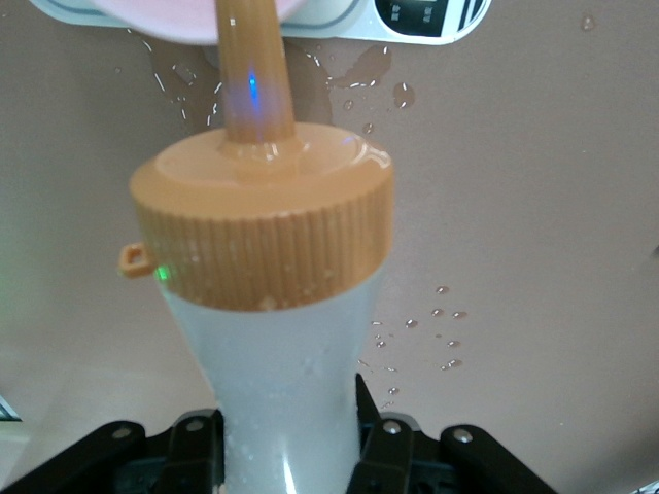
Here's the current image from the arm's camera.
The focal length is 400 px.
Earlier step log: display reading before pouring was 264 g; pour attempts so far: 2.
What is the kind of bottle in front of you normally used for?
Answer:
Squeezing out sauces or other liquids
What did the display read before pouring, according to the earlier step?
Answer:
264 g
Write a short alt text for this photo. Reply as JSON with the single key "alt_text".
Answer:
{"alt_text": "A robot gripper near a translucent squeeze bottle with an orange nozzle cap, above a surface with drops of liquid on it"}
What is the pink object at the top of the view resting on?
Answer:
A white device with a dark display
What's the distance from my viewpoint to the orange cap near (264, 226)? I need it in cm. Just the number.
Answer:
11.6
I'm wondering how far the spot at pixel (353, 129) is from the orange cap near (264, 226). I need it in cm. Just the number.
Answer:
14.4
